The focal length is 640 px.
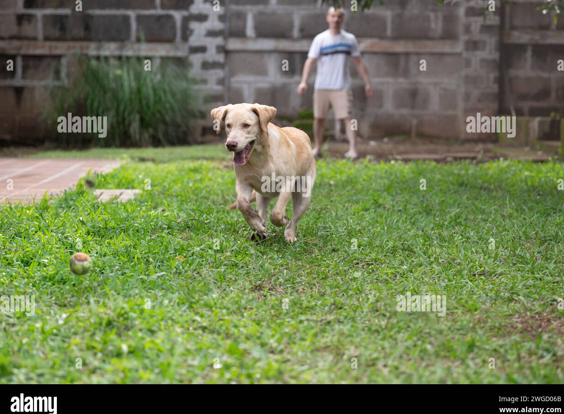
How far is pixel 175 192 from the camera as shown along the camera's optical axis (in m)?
6.34

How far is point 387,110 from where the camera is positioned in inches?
473

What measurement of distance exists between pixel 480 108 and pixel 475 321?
30.8 feet

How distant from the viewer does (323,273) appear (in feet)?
12.9

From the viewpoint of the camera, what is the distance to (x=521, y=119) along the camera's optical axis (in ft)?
37.0

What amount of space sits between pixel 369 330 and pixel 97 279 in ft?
5.09

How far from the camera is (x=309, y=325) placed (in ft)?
10.3

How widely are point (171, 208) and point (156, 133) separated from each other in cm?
598

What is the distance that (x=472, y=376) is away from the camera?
2576mm

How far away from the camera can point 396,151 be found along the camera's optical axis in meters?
10.6

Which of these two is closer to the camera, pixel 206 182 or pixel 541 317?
pixel 541 317

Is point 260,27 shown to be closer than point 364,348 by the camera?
No

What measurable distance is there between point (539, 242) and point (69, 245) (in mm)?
3294

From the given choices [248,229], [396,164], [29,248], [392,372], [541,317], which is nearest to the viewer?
[392,372]

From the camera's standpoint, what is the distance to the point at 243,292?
3.58m

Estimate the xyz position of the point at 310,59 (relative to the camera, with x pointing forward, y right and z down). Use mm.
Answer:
(9933, 442, -2287)

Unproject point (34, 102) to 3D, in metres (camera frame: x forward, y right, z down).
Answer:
(11.87, -4.59, -1.94)

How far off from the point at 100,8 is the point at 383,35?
17.1 ft

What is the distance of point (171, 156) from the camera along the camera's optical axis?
31.4ft

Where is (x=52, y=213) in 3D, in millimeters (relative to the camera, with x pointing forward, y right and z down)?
(5031, -1803, 54)

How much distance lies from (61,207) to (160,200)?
0.90 m

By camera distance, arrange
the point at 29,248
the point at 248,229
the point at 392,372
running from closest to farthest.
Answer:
the point at 392,372 < the point at 29,248 < the point at 248,229

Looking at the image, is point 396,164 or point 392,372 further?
point 396,164
